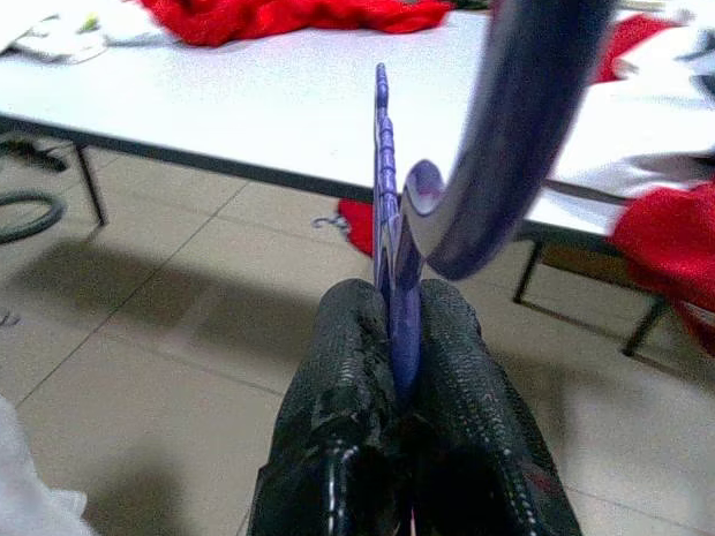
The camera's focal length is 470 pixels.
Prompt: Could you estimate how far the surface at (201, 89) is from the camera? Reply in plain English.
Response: About 480 millimetres.

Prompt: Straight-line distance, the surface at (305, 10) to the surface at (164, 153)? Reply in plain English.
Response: ~408 millimetres

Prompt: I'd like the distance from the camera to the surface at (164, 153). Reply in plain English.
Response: I'd estimate 386 millimetres.

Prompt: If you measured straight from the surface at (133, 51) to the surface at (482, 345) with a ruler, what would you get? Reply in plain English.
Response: Just about 631 millimetres.

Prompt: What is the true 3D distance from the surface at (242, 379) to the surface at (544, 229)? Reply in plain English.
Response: Somewhere around 847 millimetres.

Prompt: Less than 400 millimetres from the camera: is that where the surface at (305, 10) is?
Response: No.

